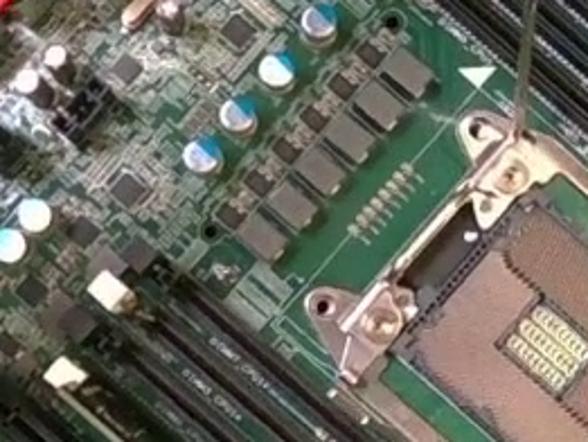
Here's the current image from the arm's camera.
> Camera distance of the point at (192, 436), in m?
The point at (192, 436) is at a depth of 0.21 m.
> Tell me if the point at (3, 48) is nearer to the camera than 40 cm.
Yes
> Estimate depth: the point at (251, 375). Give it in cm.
In camera coordinates, the point at (251, 375) has a depth of 21 cm.
